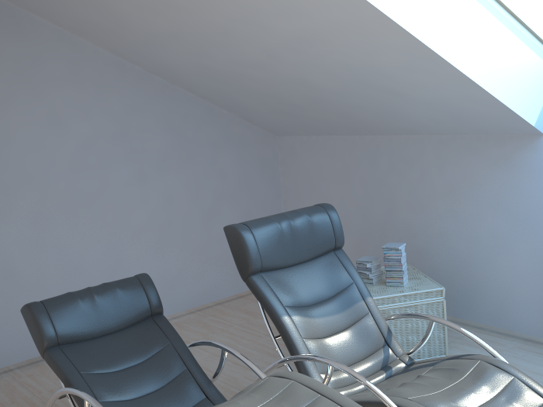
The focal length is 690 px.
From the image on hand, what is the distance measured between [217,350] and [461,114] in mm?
2560

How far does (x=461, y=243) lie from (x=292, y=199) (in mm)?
2034

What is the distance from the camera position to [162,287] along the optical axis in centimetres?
618

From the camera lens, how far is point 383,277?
514cm

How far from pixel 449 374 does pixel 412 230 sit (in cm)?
241

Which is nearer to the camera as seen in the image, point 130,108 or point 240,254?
point 240,254

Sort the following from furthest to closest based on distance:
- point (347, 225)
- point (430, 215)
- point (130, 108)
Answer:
point (347, 225) > point (130, 108) > point (430, 215)

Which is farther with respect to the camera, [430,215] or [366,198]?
[366,198]

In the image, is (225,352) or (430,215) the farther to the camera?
(430,215)

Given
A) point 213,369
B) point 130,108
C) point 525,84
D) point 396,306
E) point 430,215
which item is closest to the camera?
point 525,84

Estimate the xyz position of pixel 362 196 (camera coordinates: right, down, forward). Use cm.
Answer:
(80, -6, 605)

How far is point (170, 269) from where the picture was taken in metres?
6.21

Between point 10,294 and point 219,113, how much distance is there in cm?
243

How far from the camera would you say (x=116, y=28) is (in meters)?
5.07

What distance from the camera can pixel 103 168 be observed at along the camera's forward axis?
576 centimetres

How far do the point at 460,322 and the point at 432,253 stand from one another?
1.95ft

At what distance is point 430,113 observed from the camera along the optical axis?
4.85 metres

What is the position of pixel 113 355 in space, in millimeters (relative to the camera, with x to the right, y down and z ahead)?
(-853, 823, 3730)

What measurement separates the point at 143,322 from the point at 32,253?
1.87 meters

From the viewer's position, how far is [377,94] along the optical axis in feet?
15.7

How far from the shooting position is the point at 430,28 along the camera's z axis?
3794 millimetres

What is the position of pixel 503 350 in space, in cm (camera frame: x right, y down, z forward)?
(165, 104, 484)

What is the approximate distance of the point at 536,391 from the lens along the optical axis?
316 centimetres
